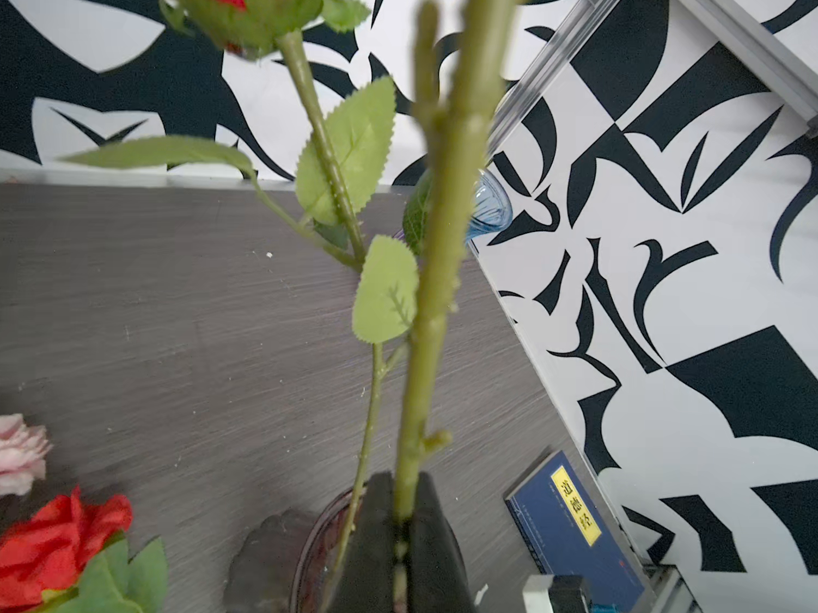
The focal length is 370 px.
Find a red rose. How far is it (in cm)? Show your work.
Position in the image: (41, 556)
Edges: (26, 522), (68, 587)
Size in the image = √((68 − 26)² + (587 − 522)²) = 77 px
True size ≈ 4.9 cm
Depth = focal length × true size ÷ size in the image = 370 × 4.9 ÷ 77 = 23.5 cm
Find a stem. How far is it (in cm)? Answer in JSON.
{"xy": [291, 43], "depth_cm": 10.7}
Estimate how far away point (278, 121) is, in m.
0.51
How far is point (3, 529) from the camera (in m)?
0.27
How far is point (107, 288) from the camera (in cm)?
37.9
